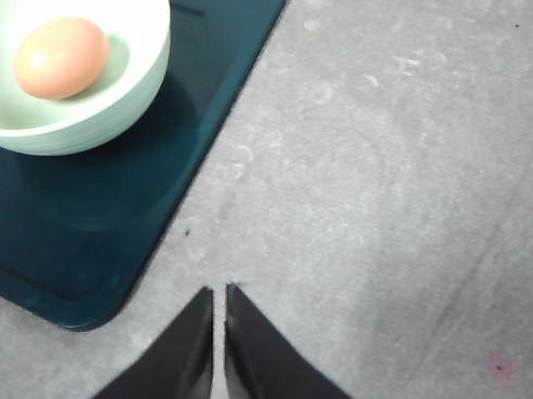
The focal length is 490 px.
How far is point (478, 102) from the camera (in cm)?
28.0
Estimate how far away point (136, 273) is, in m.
0.251
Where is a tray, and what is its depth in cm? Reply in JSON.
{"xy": [58, 235], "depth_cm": 26.9}
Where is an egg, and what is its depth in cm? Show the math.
Pixel: (61, 58)
Edge pixels: (27, 91), (95, 23)
Span in the image = sqrt((95 - 27)^2 + (91 - 23)^2) = 96 px
Physical span ≈ 5.6 cm
Depth = focal length * physical span / span in the image = 490 * 5.6 / 96 = 28.6 cm
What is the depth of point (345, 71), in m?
0.302
